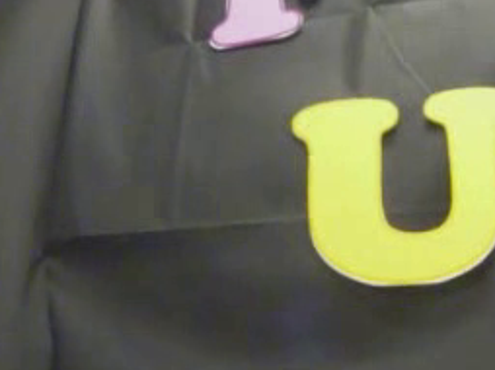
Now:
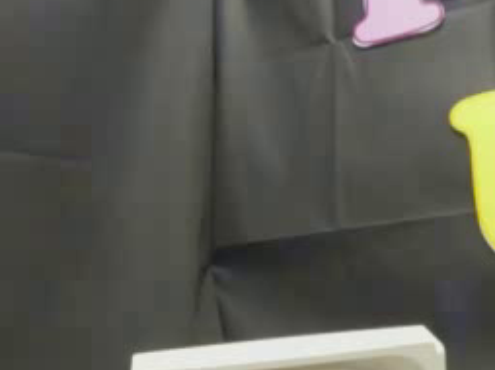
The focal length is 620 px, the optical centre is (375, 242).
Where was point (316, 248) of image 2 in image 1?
[146, 246]
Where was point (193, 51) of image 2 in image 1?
[55, 40]
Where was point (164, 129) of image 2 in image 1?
[13, 116]
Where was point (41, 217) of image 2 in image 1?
out of view
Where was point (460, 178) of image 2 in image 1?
[295, 185]
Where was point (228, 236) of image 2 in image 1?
[63, 228]
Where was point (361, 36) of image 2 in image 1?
[218, 38]
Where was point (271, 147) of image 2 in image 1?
[115, 142]
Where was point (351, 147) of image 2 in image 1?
[191, 147]
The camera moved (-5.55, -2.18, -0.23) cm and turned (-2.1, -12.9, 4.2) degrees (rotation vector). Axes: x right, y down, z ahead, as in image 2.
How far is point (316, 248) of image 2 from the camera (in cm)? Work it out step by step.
In image 1: (146, 246)
Lens distortion: too large to triangulate
Depth ≈ 112.6 cm
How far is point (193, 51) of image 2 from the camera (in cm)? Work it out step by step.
In image 1: (55, 40)
Lens distortion: too large to triangulate
Depth ≈ 129.3 cm
